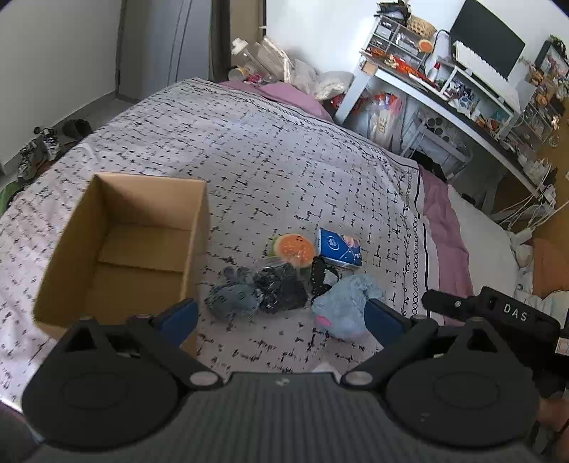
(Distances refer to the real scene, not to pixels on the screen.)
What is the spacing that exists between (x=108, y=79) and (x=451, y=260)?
1917mm

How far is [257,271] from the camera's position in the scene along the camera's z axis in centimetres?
31.9

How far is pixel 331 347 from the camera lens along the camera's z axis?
312 mm

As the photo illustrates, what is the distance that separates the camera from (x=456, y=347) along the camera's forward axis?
0.064 m

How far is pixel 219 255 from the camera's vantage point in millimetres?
348

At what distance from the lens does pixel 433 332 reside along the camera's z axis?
79 mm

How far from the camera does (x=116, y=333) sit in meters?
0.074

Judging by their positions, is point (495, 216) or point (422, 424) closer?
point (422, 424)

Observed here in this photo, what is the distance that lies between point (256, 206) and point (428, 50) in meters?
0.914

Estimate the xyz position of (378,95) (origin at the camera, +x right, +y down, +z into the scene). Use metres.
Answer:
(0.405, -0.590, 0.937)

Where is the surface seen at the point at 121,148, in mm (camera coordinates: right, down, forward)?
(-311, -173, 424)

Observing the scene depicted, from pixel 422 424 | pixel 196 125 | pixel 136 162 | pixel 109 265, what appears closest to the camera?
pixel 422 424

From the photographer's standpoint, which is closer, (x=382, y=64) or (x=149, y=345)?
(x=149, y=345)

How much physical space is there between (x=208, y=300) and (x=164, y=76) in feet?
4.748

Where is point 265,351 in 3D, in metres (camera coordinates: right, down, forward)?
(-0.018, 0.129, 0.283)

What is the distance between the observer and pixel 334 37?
88.3 cm

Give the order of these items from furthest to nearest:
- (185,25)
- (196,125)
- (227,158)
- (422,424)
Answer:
(185,25) → (196,125) → (227,158) → (422,424)

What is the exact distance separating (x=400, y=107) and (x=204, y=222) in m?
0.965

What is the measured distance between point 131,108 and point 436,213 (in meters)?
0.801

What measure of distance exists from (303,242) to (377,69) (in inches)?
22.89

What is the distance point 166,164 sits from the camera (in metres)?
0.434

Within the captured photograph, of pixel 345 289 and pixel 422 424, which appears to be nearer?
pixel 422 424

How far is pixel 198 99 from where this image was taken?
59.9 centimetres
